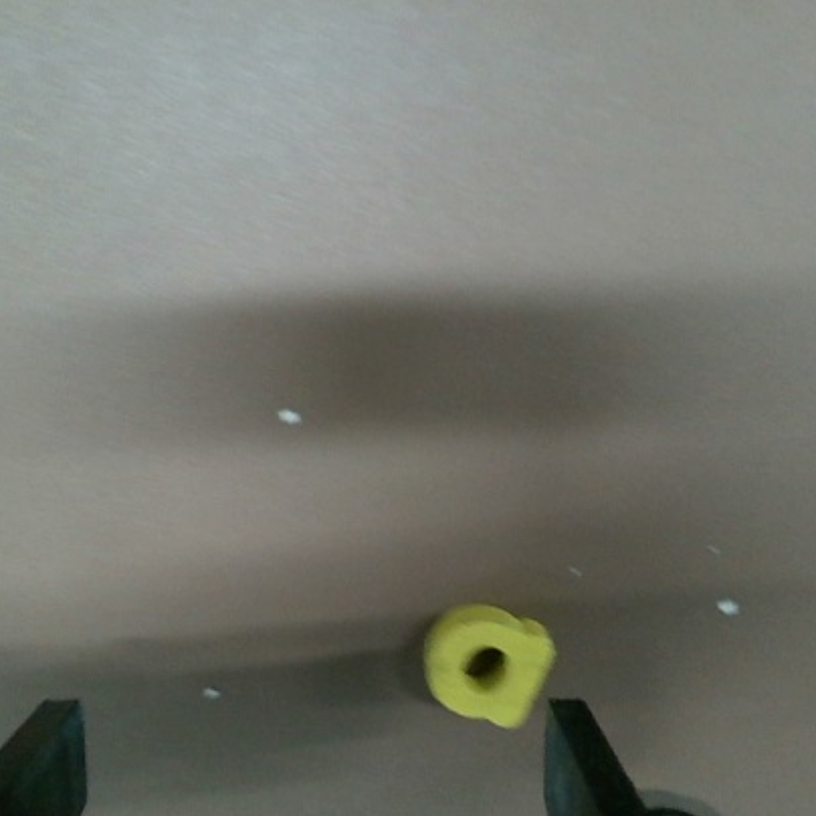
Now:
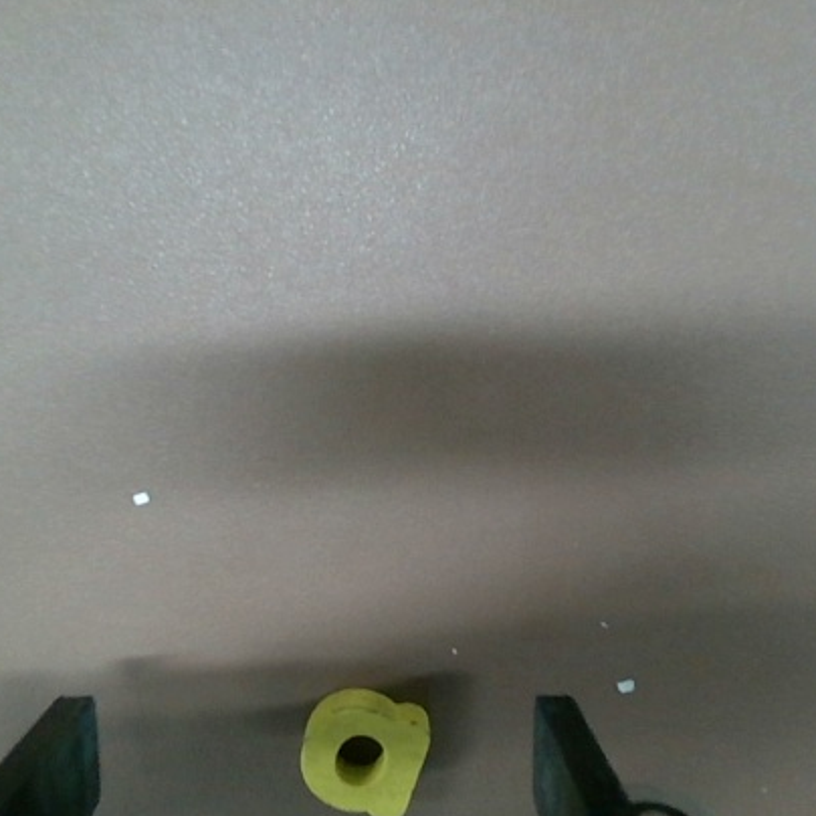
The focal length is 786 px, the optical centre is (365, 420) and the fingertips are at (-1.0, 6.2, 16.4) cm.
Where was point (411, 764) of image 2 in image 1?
[531, 674]
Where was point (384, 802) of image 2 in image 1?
[503, 709]
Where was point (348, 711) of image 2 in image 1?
[477, 623]
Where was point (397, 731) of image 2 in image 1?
[521, 642]
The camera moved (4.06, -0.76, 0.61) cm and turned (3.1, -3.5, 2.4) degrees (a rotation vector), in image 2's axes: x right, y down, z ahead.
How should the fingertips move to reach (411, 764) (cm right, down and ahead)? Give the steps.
Same point in image 1: (531, 674)
Lens distortion: small
Without the rotation = (531, 674) rotated by (-3.1, 3.5, -2.4) degrees = (597, 718)
Shift in x = 597 - 411 = 186 px
Pixels from centre = 597 - 365 = 232 px
Depth = (focal length * move right - pixels from centre * move ahead) / shift = (786 * 4.06 - 232 * 0.61) / 186 = (3191.16 - 141.52) / 186 = 3049.64 / 186 = 16.4 cm
Right of the camera = (x - centre x) * depth / focal length = (411 - 365) * 16.4 / 786 = 1.0 cm
Down from the camera = (y - centre y) * depth / focal length = (764 - 420) * 16.4 / 786 = 7.2 cm
From the fingertips = (right, down, depth) - fingertips = (1.0, 7.2, 16.4) - (-1.0, 6.2, 16.4) = (2.0, 1.0, 0.0) cm
Between the fingers? maybe
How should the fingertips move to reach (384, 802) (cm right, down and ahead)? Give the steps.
Same point in image 1: (503, 709)
Lens distortion: small
Without the rotation = (503, 709) rotated by (-3.1, 3.5, -2.4) degrees = (570, 755)
Shift in x = 570 - 384 = 186 px
Pixels from centre = 570 - 365 = 205 px
Depth = (focal length * move right - pixels from centre * move ahead) / shift = (786 * 4.06 - 205 * 0.61) / 186 = (3191.16 - 125.05) / 186 = 3066.11 / 186 = 16.5 cm
Right of the camera = (x - centre x) * depth / focal length = (384 - 365) * 16.5 / 786 = 0.4 cm
Down from the camera = (y - centre y) * depth / focal length = (802 - 420) * 16.5 / 786 = 8.0 cm
From the fingertips = (right, down, depth) - fingertips = (0.4, 8.0, 16.5) - (-1.0, 6.2, 16.4) = (1.4, 1.8, 0.1) cm
Between the fingers? no
